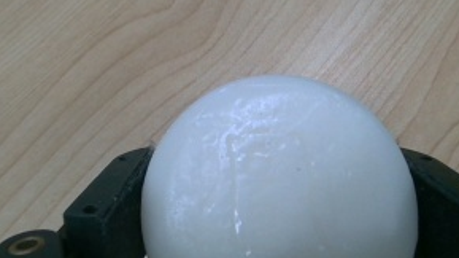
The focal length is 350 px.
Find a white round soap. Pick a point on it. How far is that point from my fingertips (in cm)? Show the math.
Where the fingertips would meet: pixel (263, 172), depth ≈ 11.4 cm
White round soap: pixel (281, 222), depth ≈ 7.0 cm
Ahead = object depth - fingertip depth = 7.0 - 11.4 = -4.4 cm
Right of the fingertips ≈ 0.0 cm
Down from the fingertips ≈ 0.7 cm
Distance = √(ahead² + right² + down²) = √((-4.4)² + 0.0² + 0.7²) = 4.5 cm
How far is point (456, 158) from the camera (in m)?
0.127
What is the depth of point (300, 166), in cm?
7.2
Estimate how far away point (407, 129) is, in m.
0.131
